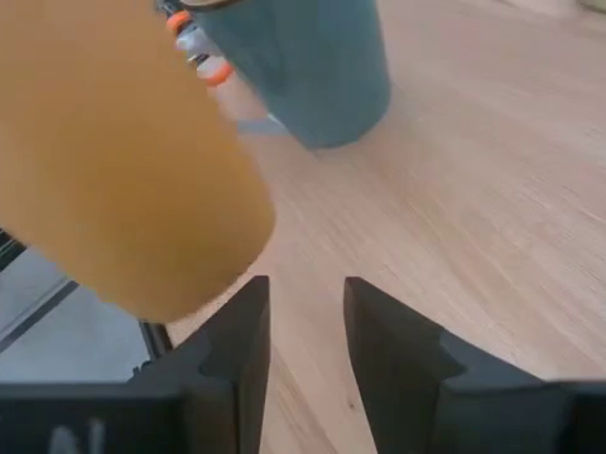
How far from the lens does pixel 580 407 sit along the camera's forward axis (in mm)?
39

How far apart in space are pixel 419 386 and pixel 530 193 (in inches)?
13.19

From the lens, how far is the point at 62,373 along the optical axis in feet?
5.20

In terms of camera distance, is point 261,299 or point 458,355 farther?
point 261,299

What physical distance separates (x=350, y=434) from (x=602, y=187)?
0.27 meters

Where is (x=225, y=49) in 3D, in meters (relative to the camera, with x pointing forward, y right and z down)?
(0.225, -0.043, -0.098)

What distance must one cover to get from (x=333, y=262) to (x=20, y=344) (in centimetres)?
196.2

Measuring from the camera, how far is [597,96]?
371 mm

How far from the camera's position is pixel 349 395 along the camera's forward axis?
0.33 meters

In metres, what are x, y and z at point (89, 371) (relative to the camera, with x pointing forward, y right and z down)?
(1.533, -0.823, 0.556)

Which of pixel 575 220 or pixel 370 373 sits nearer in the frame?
pixel 370 373

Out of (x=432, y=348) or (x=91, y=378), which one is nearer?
(x=432, y=348)

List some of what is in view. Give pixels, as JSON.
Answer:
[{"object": "cup", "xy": [89, 151]}]

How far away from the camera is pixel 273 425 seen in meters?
0.34

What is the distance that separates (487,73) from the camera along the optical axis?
43.0 cm

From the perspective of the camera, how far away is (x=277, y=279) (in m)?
0.41

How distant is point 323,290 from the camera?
1.269ft

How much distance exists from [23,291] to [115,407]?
2.39 metres
